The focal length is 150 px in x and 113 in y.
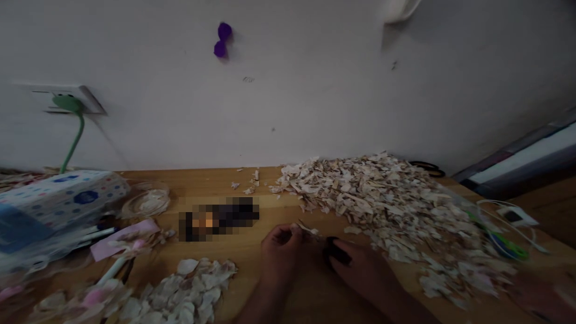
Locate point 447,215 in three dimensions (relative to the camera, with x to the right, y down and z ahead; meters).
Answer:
(0.401, 0.180, 0.441)

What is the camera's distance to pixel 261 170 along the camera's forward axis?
0.51 metres

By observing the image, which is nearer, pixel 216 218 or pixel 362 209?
pixel 216 218

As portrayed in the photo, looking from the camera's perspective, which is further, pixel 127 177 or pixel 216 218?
pixel 127 177

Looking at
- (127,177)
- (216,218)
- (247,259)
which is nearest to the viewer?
(247,259)

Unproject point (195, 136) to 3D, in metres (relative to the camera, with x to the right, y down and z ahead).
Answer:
(-0.318, -0.118, 0.470)

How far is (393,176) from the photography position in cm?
50.0

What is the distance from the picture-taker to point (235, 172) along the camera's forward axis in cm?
48.3

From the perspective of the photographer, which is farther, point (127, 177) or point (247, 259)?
point (127, 177)

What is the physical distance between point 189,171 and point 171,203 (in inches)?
5.87

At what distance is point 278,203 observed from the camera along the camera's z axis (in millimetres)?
407

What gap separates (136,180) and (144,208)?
13.3 centimetres

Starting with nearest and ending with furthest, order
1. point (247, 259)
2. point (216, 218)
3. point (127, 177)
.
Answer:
point (247, 259), point (216, 218), point (127, 177)

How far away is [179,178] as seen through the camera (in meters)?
0.42

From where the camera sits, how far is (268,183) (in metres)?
0.46

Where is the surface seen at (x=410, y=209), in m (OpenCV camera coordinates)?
(0.305, 0.158, 0.425)

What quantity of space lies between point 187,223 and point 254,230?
15.0 cm

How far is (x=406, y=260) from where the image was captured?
1.107 ft

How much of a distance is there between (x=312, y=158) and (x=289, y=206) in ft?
0.74

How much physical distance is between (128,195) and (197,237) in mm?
229

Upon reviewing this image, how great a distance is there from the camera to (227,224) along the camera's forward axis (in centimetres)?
33.4

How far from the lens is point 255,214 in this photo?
35.9 centimetres

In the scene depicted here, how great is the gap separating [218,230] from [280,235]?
15.3cm
